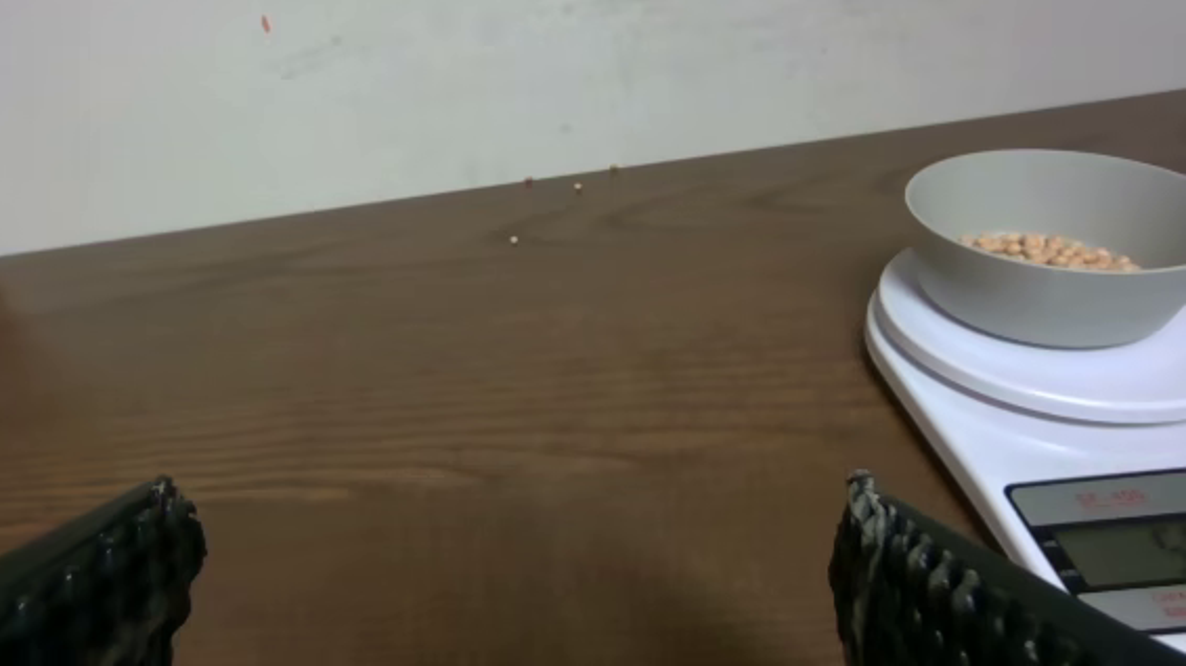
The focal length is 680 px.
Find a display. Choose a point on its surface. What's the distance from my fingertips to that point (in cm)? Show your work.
Where the fingertips would meet: at (514, 530), depth ≈ 9.5 cm
Display: at (1128, 551), depth ≈ 22.6 cm
Ahead = object depth − fingertip depth = 22.6 − 9.5 = 13.1 cm
Right of the fingertips ≈ 20.5 cm
Down from the fingertips ≈ 5.4 cm
Straight-line distance = √(ahead² + right² + down²) = √(13.1² + 20.5² + 5.4²) = 24.9 cm
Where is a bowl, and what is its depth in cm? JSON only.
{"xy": [1105, 202], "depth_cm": 32.2}
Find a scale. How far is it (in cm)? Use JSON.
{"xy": [1052, 424], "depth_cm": 26.8}
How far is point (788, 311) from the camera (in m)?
0.397
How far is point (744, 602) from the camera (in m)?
0.251
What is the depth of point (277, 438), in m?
0.368
